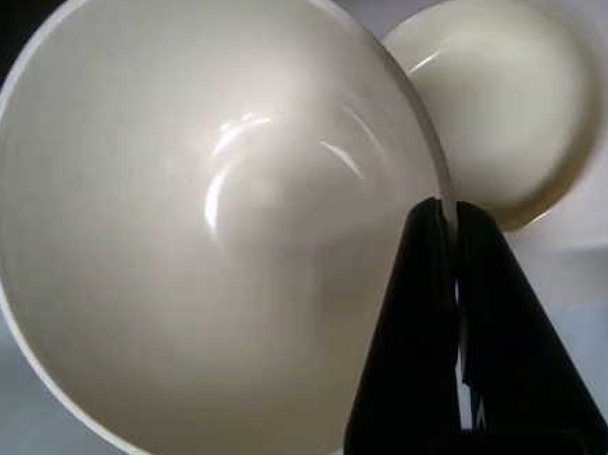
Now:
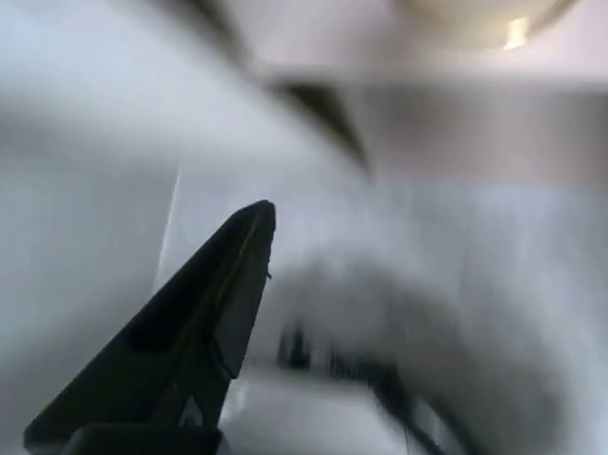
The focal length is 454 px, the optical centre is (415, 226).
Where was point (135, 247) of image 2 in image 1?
hidden
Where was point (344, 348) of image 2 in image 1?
out of view
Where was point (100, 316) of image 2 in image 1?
out of view
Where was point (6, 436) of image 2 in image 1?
out of view
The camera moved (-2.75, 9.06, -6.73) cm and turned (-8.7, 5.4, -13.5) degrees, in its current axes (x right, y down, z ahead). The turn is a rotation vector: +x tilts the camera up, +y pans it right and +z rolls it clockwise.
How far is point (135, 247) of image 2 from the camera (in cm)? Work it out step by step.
Match in image 1: hidden, so can't triangulate
Estimated depth ≈ 80.1 cm
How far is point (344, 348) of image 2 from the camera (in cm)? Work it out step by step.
Match in image 1: out of view, so can't triangulate
Estimated depth ≈ 76.4 cm
